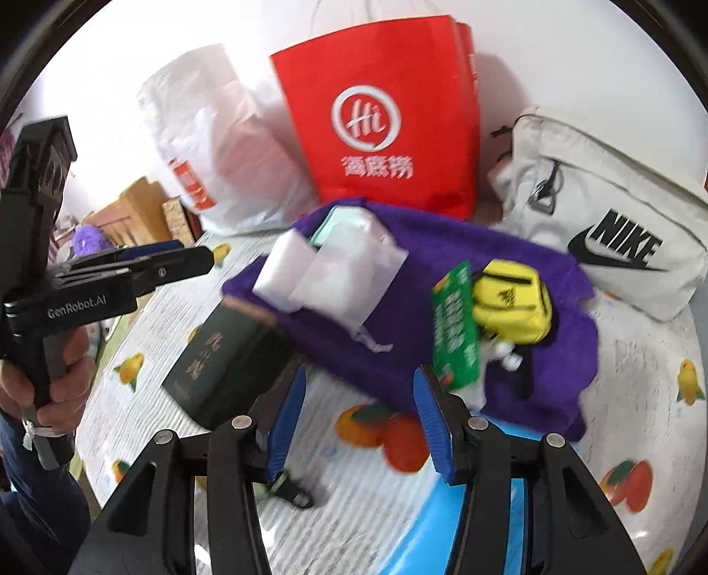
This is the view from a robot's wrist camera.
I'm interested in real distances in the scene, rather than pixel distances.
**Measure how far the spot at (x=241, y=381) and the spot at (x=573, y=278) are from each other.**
They're about 13.2 inches apart.

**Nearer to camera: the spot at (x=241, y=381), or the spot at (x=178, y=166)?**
The spot at (x=241, y=381) is nearer the lens.

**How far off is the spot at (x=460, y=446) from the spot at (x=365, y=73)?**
12.6 inches or so.

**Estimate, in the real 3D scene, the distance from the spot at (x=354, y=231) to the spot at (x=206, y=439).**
~10.2 inches

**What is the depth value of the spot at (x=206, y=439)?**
That's 2.7 inches.

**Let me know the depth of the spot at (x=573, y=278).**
The depth is 8.6 inches.

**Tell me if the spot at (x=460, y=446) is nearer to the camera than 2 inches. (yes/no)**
No

